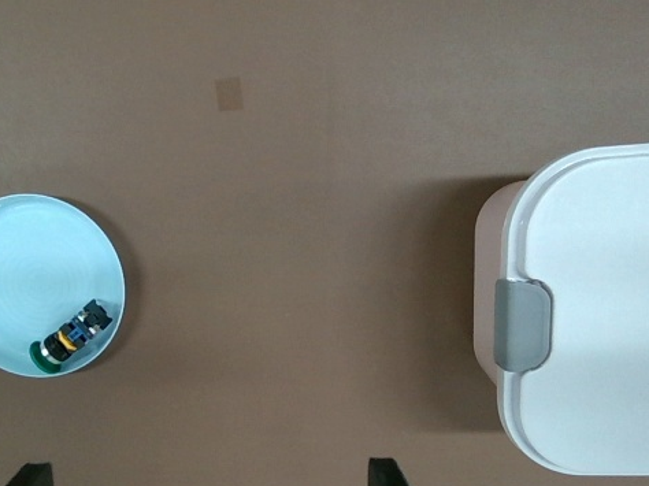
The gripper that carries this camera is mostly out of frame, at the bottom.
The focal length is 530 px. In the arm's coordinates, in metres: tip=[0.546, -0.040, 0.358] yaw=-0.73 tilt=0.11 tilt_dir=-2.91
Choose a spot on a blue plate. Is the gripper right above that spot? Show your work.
Blue plate: pixel (29, 259)
Spot straight below the gripper: (259, 267)
Gap right in the image ≈ -0.234 m
Gap up in the image ≈ 0.011 m
Image right, in the arm's axes = (cos(yaw), sin(yaw)) = (cos(-0.73), sin(-0.73)) = (0.745, -0.667)
Image up, in the arm's axes = (-sin(yaw), cos(yaw)) = (0.667, 0.745)
Move = gap right × image right + gap up × image up = -0.234 × (0.745, -0.667) + 0.011 × (0.667, 0.745) = (-0.167, 0.164) m
Goal = tip + move = (0.546, -0.040) + (-0.167, 0.164) = (0.379, 0.124) m
Length of the move = √((-0.167)² + 0.164²) = 0.234 m
Lined up (within 0.02 m)? 0.234 ≥ 0.02, so no
